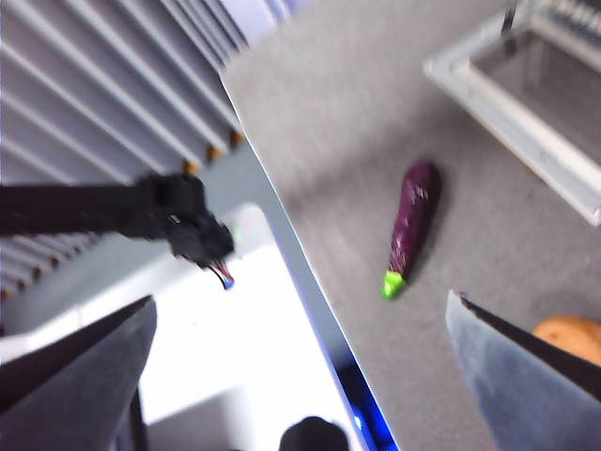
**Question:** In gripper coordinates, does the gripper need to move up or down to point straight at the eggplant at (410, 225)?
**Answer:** Shift down.

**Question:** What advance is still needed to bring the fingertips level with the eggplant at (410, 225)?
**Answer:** 13.1 in more.

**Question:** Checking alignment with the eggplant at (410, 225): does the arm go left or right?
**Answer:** From what I can see, right.

